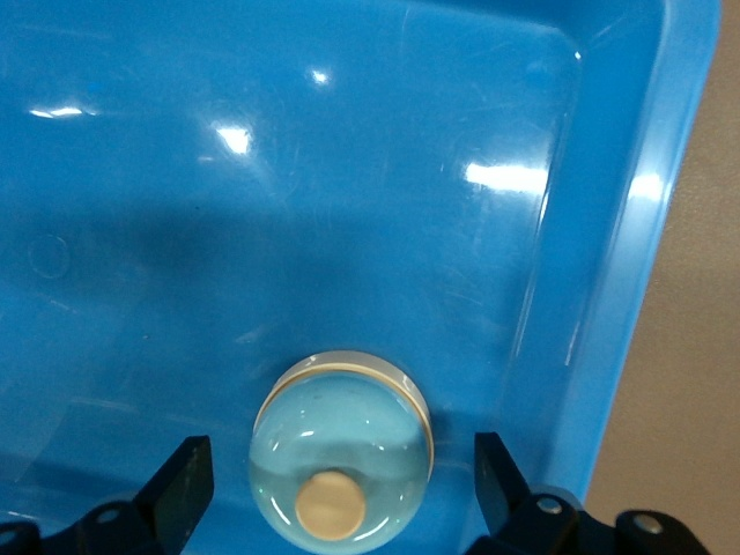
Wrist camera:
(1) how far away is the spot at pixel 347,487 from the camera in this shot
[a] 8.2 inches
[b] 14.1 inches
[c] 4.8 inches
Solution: [c] 4.8 inches
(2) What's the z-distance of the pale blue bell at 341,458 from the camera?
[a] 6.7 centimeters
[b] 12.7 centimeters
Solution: [b] 12.7 centimeters
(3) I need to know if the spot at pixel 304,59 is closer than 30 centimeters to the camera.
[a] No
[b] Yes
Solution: [b] Yes
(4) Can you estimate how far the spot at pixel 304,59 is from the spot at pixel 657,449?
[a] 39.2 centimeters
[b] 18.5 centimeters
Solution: [b] 18.5 centimeters
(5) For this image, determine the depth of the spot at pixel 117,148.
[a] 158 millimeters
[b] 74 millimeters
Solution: [a] 158 millimeters
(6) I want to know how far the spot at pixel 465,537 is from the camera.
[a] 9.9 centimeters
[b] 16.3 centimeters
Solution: [b] 16.3 centimeters
